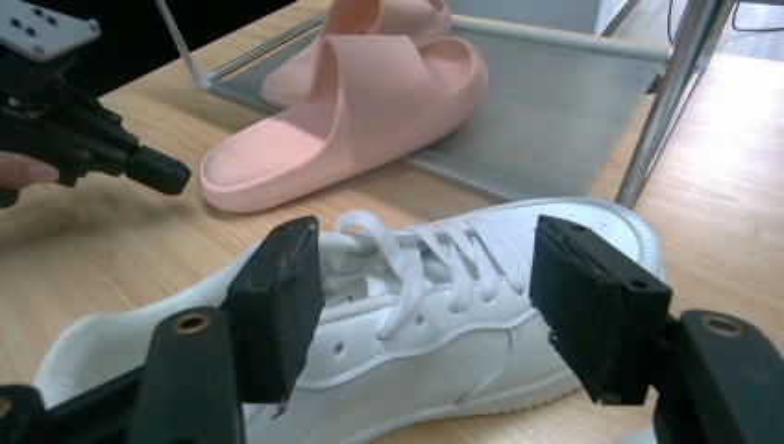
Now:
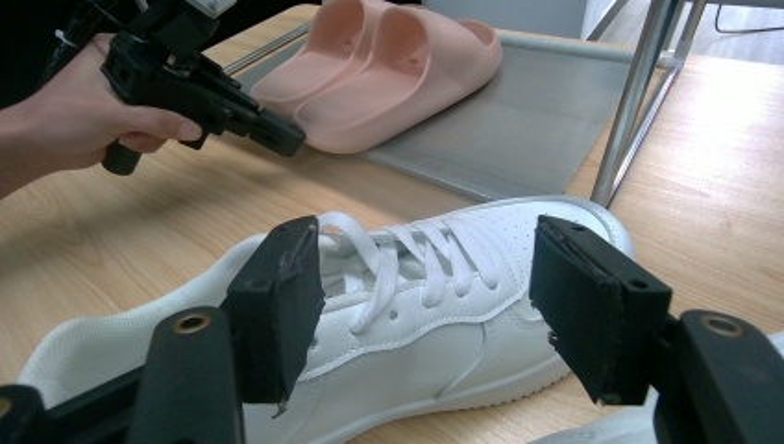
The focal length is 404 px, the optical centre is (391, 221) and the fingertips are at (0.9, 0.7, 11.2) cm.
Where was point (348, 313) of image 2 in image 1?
[374, 318]
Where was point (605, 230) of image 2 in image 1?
[633, 234]
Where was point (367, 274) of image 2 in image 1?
[388, 275]
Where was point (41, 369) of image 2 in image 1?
[57, 367]
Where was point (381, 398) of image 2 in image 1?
[403, 403]
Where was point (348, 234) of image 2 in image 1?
[372, 233]
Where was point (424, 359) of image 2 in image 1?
[448, 365]
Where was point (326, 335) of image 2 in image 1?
[352, 340]
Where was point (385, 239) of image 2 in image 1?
[409, 239]
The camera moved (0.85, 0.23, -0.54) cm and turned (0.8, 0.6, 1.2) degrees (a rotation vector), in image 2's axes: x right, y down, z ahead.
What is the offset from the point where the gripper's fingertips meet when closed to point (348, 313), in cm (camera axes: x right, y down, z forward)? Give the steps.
In image 1: (374, 318)
Lens distortion: small
Without the rotation = (374, 318) rotated by (-0.8, -0.6, -1.2) degrees = (372, 324)
Disparity in x = 372 − 348 = 24 px
Pixels from centre = 372 − 391 = -19 px
Depth = (focal length × move right − pixels from centre × move ahead) / disparity = (404 × 0.85 − (-19) × (-0.54)) / 24 = (343.4 − 10.26) / 24 = 333.14 / 24 = 13.9 cm
Right of the camera = (x − centre x) × depth / focal length = (348 − 391) × 13.9 / 404 = -1.5 cm
Down from the camera = (y − centre y) × depth / focal length = (313 − 221) × 13.9 / 404 = 3.2 cm
Offset = (right, down, depth) − fingertips = (-1.5, 3.2, 13.9) − (0.9, 0.7, 11.2) = (-2.4, 2.5, 2.7) cm
Between the fingers? no
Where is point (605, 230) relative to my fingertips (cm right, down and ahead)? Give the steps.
In image 1: (633, 234)
Lens distortion: small
Without the rotation = (633, 234) rotated by (-0.8, -0.6, -1.2) degrees = (628, 235)
Disparity in x = 628 − 605 = 23 px
Pixels from centre = 628 − 391 = 237 px
Depth = (focal length × move right − pixels from centre × move ahead) / disparity = (404 × 0.85 − 237 × (-0.54)) / 23 = (343.4 − (-127.98)) / 23 = 471.38 / 23 = 20.5 cm
Right of the camera = (x − centre x) × depth / focal length = (605 − 391) × 20.5 / 404 = 10.9 cm
Down from the camera = (y − centre y) × depth / focal length = (230 − 221) × 20.5 / 404 = 0.5 cm
Offset = (right, down, depth) − fingertips = (10.9, 0.5, 20.5) − (0.9, 0.7, 11.2) = (10.0, -0.2, 9.3) cm
Between the fingers? no
